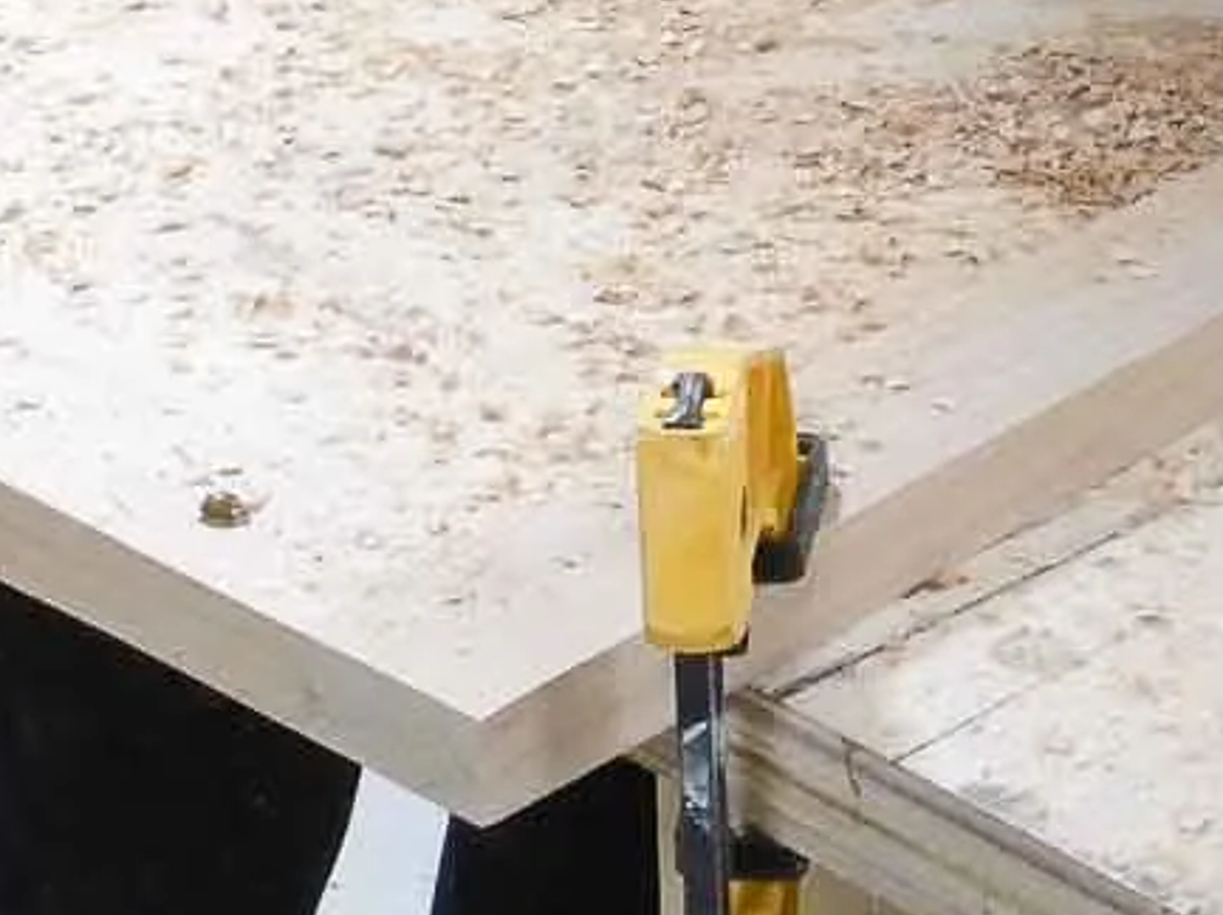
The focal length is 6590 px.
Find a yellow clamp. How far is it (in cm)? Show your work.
Location: (718, 492)
Edges: (707, 650), (732, 348)
Size in pixels = √((732 - 707)² + (650 - 348)²) = 303 px
Real size ≈ 5.0 cm
Distance = focal length × real size / size in pixels = 6590 × 5.0 / 303 = 108.7 cm
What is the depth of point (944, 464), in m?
1.149
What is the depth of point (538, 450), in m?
1.172
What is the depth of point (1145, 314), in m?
1.194
